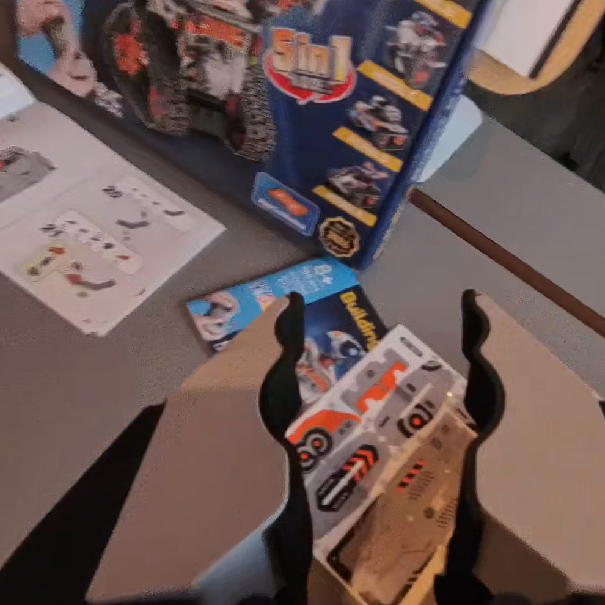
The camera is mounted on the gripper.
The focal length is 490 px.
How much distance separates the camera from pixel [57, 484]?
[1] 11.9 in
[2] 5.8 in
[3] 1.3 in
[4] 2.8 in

1

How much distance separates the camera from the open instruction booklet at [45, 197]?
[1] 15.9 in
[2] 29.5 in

1

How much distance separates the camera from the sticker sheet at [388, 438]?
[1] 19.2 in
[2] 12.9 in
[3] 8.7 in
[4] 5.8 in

2

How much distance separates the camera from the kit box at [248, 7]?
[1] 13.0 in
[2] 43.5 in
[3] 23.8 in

1

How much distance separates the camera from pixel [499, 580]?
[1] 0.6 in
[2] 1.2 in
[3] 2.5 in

3

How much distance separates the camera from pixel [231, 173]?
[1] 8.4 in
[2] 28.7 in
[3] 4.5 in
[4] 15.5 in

4

